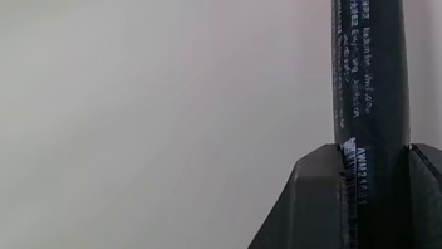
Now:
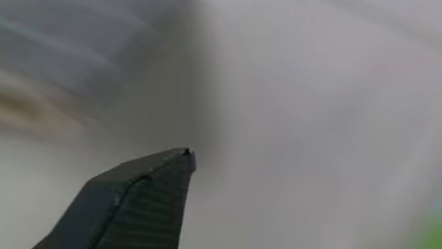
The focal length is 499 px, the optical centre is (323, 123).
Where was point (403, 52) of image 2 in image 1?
out of view
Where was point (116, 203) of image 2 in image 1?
on the gripper
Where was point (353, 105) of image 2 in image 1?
out of view
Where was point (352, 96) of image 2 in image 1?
out of view
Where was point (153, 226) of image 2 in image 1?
on the gripper
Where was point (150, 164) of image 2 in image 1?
on the gripper
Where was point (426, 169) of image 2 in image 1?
out of view
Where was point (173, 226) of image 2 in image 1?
on the gripper
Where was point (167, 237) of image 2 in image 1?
on the gripper
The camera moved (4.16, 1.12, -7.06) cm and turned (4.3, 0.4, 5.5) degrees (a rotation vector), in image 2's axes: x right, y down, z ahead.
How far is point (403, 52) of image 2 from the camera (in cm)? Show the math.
Match in image 1: out of view, so can't triangulate
Estimated depth: about 22.6 cm
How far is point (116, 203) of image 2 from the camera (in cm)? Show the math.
Match in image 1: it moves with the camera, so can't triangulate
Estimated depth: about 6.8 cm
